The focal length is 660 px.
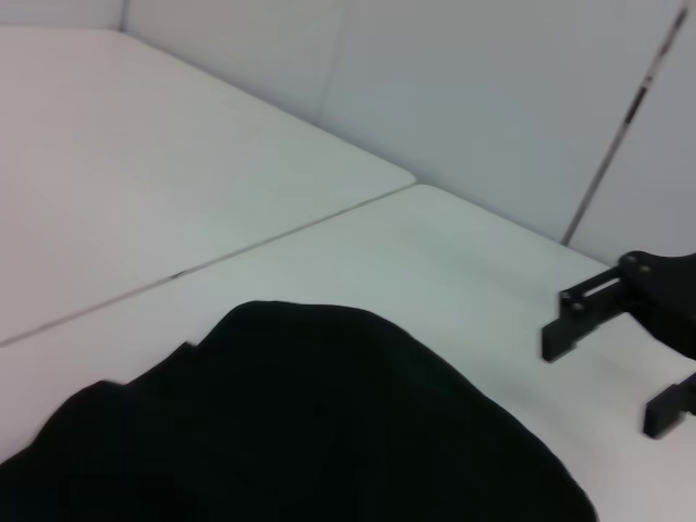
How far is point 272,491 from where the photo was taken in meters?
0.34

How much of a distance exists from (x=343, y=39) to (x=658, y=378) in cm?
59.8

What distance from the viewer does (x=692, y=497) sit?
44.6cm

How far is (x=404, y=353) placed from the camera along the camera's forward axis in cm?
46.1

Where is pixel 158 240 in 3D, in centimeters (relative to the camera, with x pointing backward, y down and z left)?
(-53.8, -2.0, 14.7)

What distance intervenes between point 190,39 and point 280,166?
39.0 centimetres

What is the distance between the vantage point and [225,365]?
0.41 metres

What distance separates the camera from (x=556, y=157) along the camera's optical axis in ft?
2.69

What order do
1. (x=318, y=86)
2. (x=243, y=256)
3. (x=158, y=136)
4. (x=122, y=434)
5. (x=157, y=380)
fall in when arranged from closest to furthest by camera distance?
(x=122, y=434) → (x=157, y=380) → (x=243, y=256) → (x=158, y=136) → (x=318, y=86)

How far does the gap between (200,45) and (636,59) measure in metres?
0.63

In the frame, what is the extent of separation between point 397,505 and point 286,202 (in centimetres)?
39.8

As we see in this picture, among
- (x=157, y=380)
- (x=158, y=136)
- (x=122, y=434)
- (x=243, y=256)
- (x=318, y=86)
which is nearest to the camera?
(x=122, y=434)

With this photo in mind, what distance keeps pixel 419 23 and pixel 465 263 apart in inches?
14.05

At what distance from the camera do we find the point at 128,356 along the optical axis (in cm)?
40.4

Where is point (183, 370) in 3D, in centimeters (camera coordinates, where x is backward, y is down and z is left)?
(-40.1, 6.3, 9.5)

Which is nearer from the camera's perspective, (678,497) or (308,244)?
(678,497)

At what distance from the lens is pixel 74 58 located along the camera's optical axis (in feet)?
2.91

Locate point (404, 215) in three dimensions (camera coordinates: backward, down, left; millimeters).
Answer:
(-756, -57, -73)

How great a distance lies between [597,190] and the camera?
0.81 meters

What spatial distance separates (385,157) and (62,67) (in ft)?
1.42

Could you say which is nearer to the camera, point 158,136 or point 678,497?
point 678,497

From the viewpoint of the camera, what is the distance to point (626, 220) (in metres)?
0.80

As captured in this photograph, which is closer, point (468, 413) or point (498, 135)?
point (468, 413)
